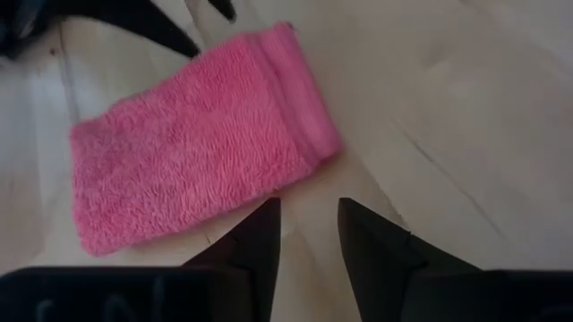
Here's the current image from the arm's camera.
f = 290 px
[INFO] the point at (436,166) depth (from camera): 5.3 inches
[INFO] the point at (52,188) or the point at (431,58) farther away: the point at (52,188)
[INFO] the point at (219,21) camera range: 8.6 inches
[INFO] the point at (503,53) z-depth: 5.4 inches
[INFO] the point at (21,100) camera depth: 11.4 inches
[INFO] range to the point at (96,56): 10.5 inches
